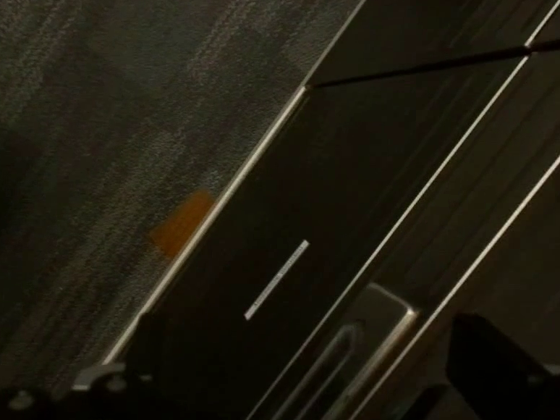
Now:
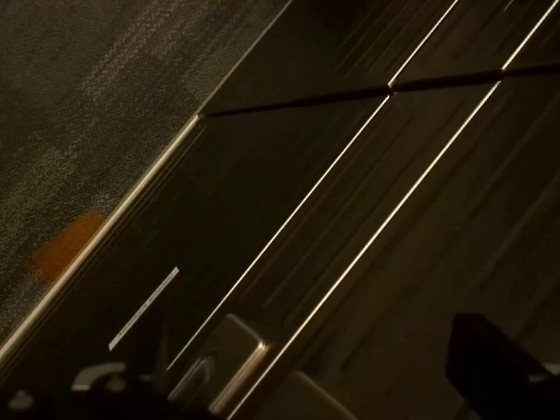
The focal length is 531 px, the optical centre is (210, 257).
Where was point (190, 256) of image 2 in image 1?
[320, 230]
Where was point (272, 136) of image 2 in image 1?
[393, 105]
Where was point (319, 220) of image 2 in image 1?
[459, 189]
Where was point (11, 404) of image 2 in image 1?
on the gripper
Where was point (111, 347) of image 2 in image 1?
[247, 317]
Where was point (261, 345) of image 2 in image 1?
[410, 311]
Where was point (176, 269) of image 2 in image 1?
[305, 242]
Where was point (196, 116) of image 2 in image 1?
[302, 87]
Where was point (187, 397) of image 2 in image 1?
[335, 362]
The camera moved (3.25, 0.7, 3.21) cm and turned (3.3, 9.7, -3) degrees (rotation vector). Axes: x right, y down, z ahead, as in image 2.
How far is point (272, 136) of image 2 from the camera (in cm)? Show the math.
Match in image 1: (393, 105)
Lens distortion: small
With the camera's turn undone = (393, 105) rotated by (-3.3, -9.7, 3) degrees = (302, 150)
Parallax in x = 302 - 272 = 30 px
Pixels from centre = 302 - 210 = 92 px
Depth = (focal length * move right - pixels from centre * move ahead) / parallax = (531 * 3.25 - 92 * 3.21) / 30 = (1725.75 - 295.32) / 30 = 1430.43 / 30 = 47.7 cm
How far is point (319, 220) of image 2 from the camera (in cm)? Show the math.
Match in image 1: (459, 189)
Lens distortion: small
With the camera's turn undone = (459, 189) rotated by (-3.3, -9.7, 3) degrees = (358, 233)
Parallax in x = 358 - 319 = 39 px
Pixels from centre = 358 - 210 = 148 px
Depth = (focal length * move right - pixels from centre * move ahead) / parallax = (531 * 3.25 - 148 * 3.21) / 39 = (1725.75 - 475.08) / 39 = 1250.67 / 39 = 32.1 cm
